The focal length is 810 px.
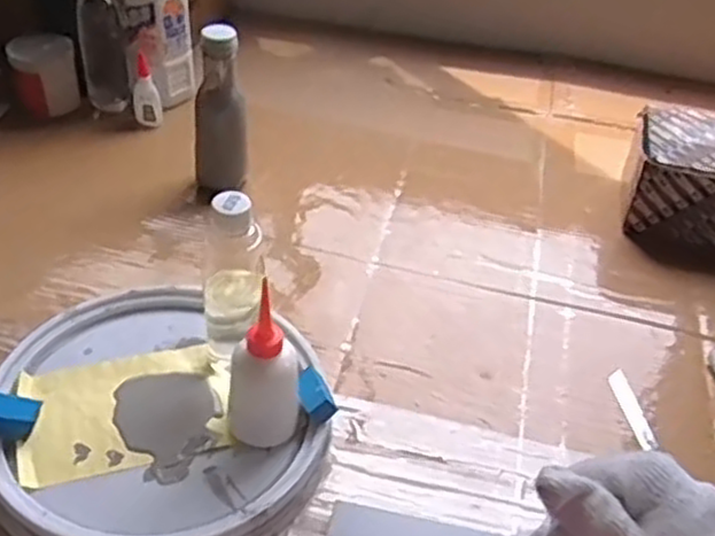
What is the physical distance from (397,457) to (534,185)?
20.92 inches

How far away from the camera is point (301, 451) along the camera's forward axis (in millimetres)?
706

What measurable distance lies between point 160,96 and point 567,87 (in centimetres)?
65.4

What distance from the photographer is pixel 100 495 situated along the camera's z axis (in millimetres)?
657

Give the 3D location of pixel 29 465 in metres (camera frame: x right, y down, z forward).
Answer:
(-0.273, 0.165, 0.672)

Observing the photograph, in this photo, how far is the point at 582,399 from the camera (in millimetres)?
819

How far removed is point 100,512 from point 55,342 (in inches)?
8.21

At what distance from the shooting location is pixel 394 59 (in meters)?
1.379

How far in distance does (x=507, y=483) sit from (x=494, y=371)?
137 millimetres

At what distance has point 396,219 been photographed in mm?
1033

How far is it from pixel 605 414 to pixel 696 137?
42.1cm

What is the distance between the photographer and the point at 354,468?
2.375 feet

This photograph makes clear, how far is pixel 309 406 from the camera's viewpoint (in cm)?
71.0

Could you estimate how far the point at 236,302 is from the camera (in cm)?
73.3

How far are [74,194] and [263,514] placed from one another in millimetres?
583

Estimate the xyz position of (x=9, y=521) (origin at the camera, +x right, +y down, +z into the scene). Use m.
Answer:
(-0.281, 0.205, 0.652)

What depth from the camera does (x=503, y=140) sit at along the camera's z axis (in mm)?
1244

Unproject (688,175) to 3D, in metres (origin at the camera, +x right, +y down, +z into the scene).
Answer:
(0.398, -0.111, 0.979)
